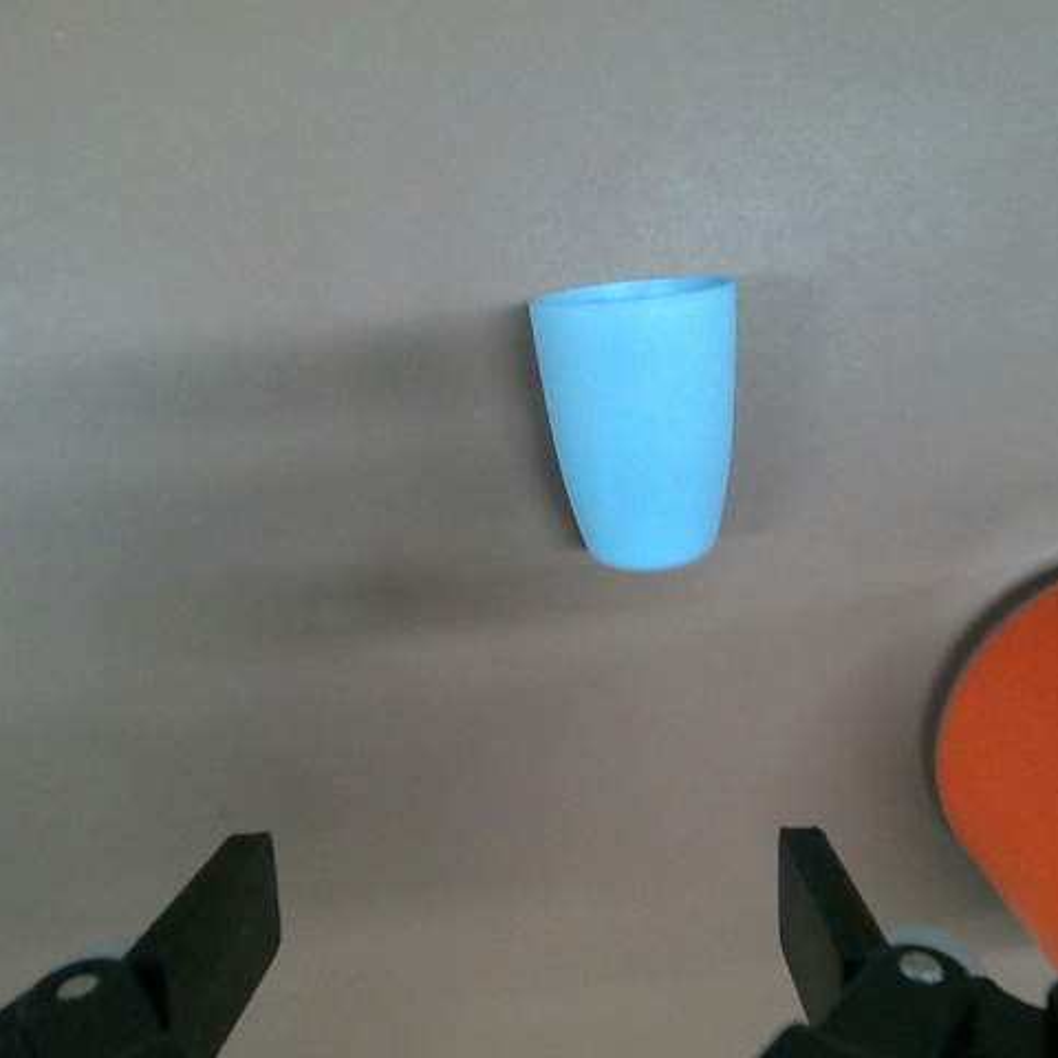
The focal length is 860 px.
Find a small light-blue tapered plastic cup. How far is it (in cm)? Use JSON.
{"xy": [635, 358], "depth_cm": 30.1}
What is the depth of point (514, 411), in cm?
37.4
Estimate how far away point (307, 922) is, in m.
0.444
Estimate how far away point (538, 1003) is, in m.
0.457
